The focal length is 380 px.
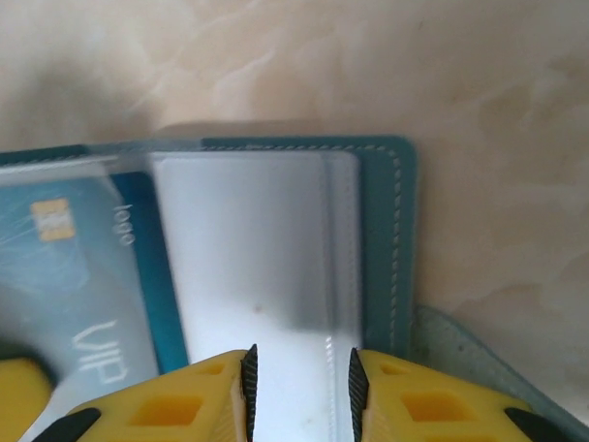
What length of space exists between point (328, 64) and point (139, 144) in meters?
0.065

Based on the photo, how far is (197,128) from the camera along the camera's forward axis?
0.359 ft

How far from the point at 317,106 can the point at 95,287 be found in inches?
3.15

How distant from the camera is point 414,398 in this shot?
6.9 centimetres

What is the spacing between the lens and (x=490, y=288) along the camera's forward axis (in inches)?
3.28

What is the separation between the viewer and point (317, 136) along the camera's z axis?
3.64 inches

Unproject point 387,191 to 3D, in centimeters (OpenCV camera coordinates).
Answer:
(2.2, -0.7, 8.9)

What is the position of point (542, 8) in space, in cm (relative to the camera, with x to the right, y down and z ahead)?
(4.3, -3.7, 6.6)

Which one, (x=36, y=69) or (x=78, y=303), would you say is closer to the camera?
(x=78, y=303)

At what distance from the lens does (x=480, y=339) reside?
0.288ft

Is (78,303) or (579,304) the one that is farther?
(78,303)

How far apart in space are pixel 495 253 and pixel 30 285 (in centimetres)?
11.9

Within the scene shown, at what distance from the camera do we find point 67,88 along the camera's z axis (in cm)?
13.1

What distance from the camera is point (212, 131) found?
0.107m

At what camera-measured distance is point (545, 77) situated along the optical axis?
0.223 ft

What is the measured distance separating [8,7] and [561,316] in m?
0.190

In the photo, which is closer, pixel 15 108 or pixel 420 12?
pixel 420 12
